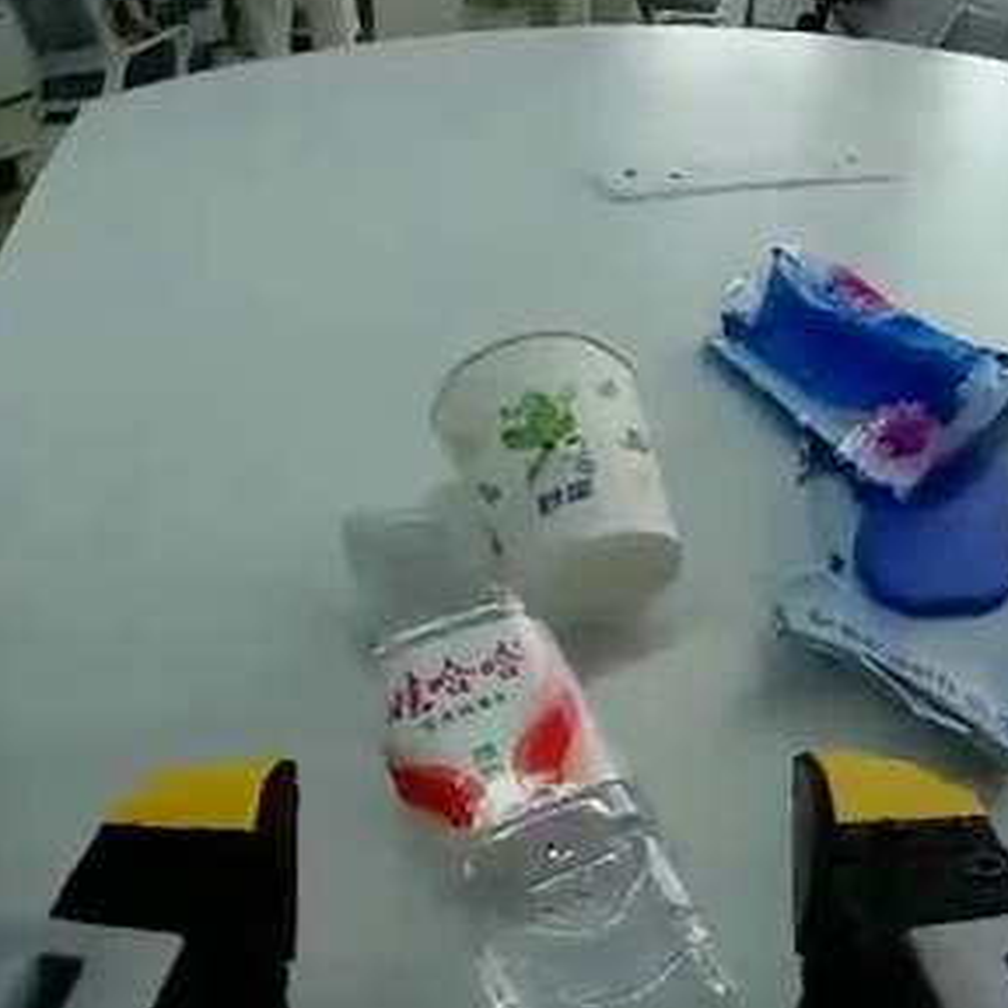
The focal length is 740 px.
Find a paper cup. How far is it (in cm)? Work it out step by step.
Position in the image: (537, 414)
Edges: (506, 341), (631, 611)
Apparent size = √((631 - 506)² + (611 - 341)²) = 298 px
Physical size ≈ 9.5 cm
Depth = focal length × physical size / apparent size = 740 × 9.5 / 298 = 23.6 cm
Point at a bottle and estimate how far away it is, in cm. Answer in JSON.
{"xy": [568, 859], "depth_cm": 13.3}
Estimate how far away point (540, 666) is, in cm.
16.5
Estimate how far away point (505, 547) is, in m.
0.21
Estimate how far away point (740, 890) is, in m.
0.17
